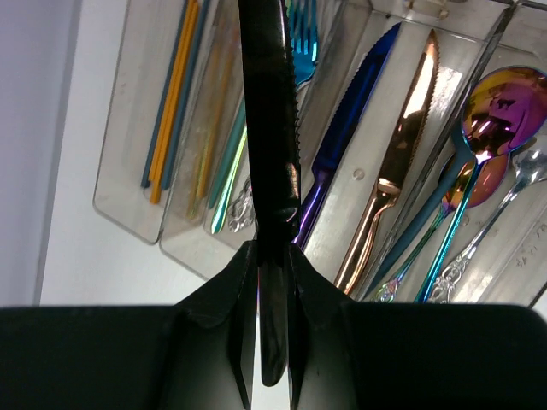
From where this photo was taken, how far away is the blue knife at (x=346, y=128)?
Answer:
The blue knife at (x=346, y=128) sits about 0.25 m away.
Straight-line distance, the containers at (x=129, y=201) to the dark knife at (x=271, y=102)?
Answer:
0.28 m
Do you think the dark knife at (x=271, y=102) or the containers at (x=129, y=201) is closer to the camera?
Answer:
The nearer one is the dark knife.
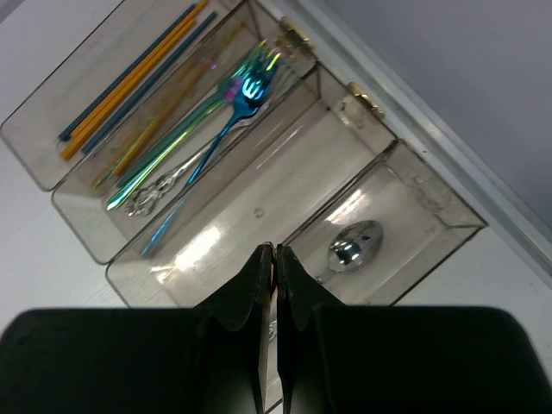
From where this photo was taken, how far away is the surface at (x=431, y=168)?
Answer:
The surface at (x=431, y=168) sits about 0.22 m away.
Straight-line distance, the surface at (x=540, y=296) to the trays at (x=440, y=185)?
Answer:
0.13 m
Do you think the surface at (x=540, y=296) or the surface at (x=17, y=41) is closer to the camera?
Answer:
The nearer one is the surface at (x=540, y=296).
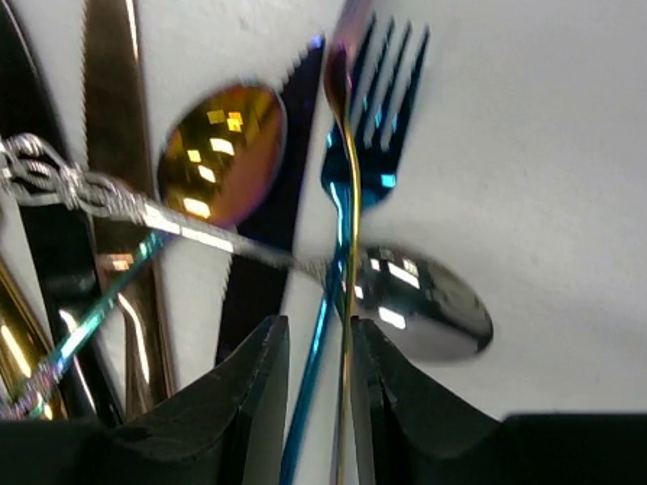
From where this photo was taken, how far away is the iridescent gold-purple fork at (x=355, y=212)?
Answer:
The iridescent gold-purple fork at (x=355, y=212) sits about 0.18 m away.
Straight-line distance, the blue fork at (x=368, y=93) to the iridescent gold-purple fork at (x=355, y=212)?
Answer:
0.04 m
